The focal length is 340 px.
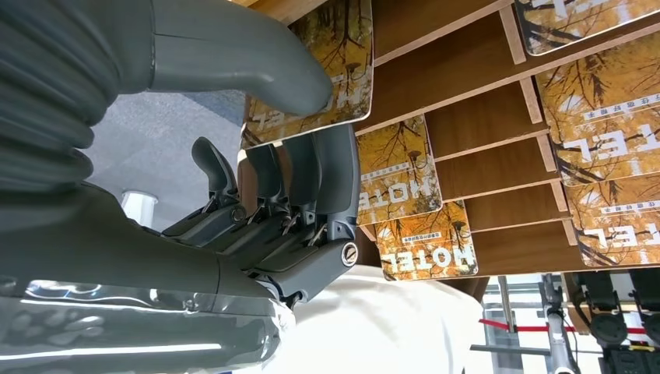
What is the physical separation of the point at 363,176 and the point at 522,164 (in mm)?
64

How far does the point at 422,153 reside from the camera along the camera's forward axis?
0.14m

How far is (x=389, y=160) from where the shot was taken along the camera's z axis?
0.14 meters

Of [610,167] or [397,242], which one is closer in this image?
[610,167]

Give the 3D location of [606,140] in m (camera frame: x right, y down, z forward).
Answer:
(0.085, -0.016, 0.102)

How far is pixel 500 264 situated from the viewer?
168 mm

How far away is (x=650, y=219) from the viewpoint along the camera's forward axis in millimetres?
121

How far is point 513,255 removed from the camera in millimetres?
166

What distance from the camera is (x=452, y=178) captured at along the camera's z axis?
5.83 inches

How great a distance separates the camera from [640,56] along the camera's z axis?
98 mm

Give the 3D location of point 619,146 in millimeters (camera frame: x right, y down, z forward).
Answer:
(88, -14, 100)

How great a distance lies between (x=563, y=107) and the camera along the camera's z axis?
0.11 metres

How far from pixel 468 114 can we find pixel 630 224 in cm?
7.3

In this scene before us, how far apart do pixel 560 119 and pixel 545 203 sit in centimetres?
4.6

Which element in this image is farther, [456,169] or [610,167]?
[456,169]

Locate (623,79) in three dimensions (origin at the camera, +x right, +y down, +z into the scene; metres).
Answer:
(0.088, -0.034, 0.100)

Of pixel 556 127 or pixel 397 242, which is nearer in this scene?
pixel 556 127

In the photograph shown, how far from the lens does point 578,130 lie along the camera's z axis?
0.349ft

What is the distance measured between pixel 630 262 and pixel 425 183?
81 millimetres
